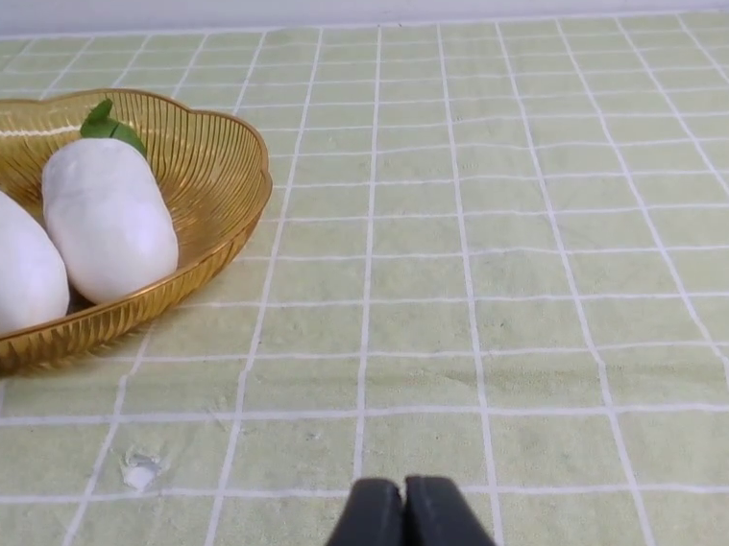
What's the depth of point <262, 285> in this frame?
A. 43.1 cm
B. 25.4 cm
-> A.
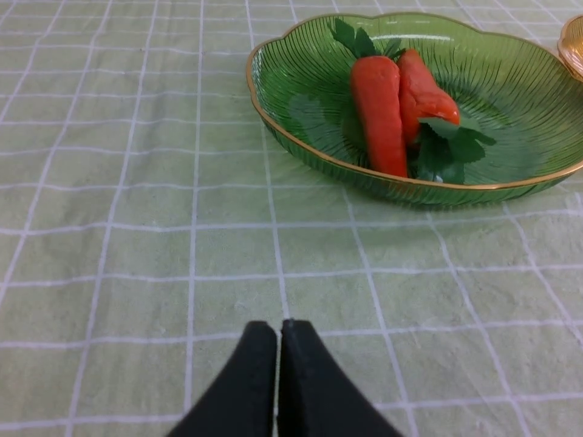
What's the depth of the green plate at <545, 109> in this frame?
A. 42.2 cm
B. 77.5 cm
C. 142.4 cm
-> A.
